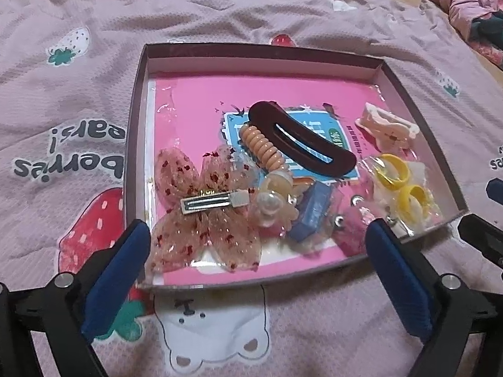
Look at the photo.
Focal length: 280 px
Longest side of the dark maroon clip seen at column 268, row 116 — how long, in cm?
10.9 cm
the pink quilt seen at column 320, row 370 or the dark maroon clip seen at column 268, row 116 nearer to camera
the pink quilt
